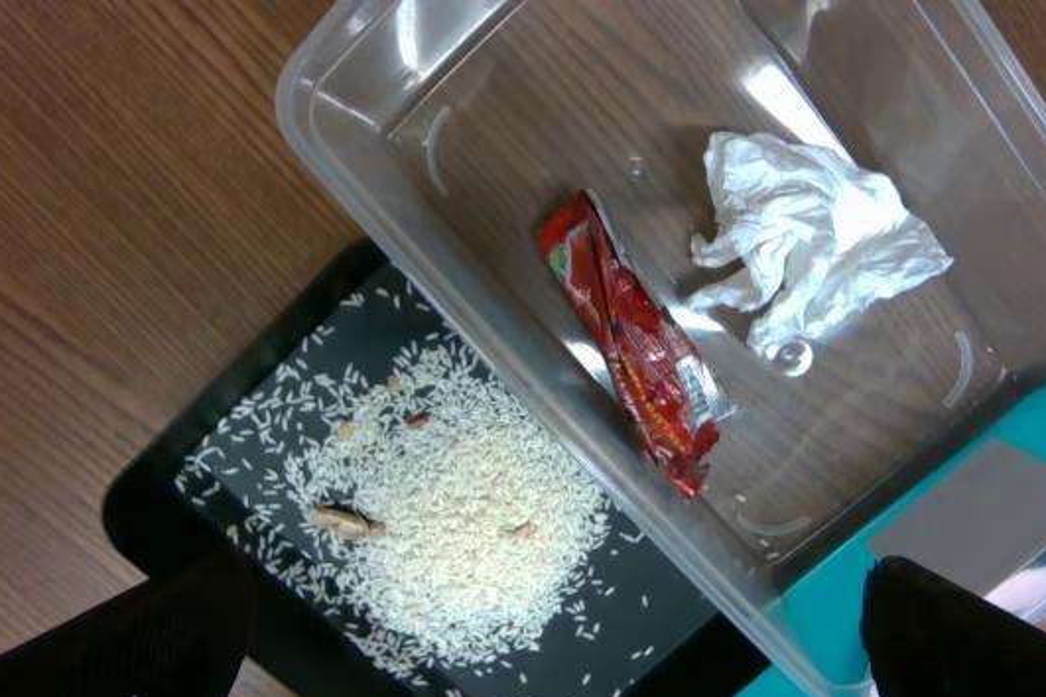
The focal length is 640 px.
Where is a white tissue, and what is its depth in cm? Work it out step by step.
Position in the image: (824, 235)
Edges: (809, 339), (836, 153)
Apparent size = sqrt((836 - 809)^2 + (339 - 153)^2) = 188 px
Actual size ≈ 7.8 cm
Distance from the camera = focal length * actual size / apparent size = 640 * 7.8 / 188 = 26.6 cm
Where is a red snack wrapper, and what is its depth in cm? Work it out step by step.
Position in the image: (674, 402)
Edges: (558, 211), (703, 453)
Apparent size = sqrt((703 - 558)^2 + (453 - 211)^2) = 282 px
Actual size ≈ 12.9 cm
Distance from the camera = focal length * actual size / apparent size = 640 * 12.9 / 282 = 29.3 cm
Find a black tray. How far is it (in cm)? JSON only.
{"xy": [702, 666], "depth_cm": 33.2}
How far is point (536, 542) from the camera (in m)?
0.322
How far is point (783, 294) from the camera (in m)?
0.259
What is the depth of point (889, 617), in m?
0.089
